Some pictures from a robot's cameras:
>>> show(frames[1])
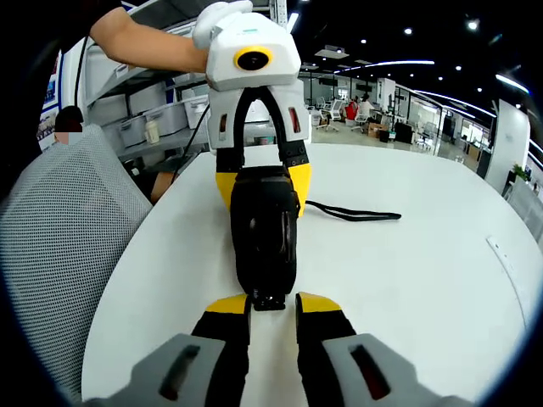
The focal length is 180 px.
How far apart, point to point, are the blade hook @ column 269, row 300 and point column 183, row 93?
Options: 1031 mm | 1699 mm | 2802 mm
2802 mm
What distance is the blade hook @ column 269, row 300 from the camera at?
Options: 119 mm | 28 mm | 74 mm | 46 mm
119 mm
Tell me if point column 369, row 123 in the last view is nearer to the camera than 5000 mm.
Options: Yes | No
Yes
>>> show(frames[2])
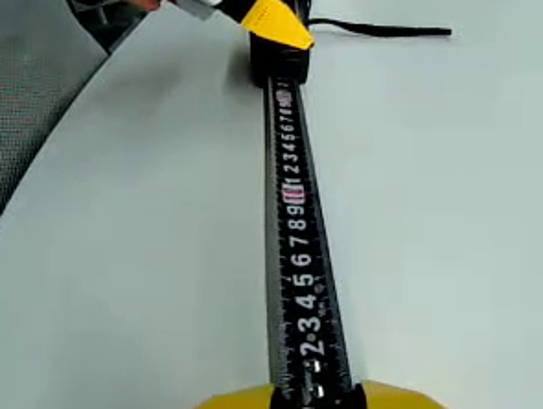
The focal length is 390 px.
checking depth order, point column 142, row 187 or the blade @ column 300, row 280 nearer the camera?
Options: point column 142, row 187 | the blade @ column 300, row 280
the blade @ column 300, row 280
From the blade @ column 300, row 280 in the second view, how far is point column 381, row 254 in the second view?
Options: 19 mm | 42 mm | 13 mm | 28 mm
42 mm
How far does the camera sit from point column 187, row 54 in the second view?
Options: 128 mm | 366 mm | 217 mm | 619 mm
366 mm
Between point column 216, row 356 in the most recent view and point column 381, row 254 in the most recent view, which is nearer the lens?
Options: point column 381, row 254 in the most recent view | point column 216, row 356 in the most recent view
point column 216, row 356 in the most recent view
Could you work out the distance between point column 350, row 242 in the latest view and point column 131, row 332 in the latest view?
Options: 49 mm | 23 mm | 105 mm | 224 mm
105 mm
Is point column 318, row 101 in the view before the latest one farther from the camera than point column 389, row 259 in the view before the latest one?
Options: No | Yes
Yes
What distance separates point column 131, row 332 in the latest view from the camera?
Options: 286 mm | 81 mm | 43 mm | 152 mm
152 mm
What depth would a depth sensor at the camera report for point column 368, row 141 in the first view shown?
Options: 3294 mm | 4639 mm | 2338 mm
3294 mm
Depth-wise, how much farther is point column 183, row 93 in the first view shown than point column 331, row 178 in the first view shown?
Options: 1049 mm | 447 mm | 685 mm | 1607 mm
1607 mm
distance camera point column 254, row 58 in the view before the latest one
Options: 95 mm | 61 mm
95 mm
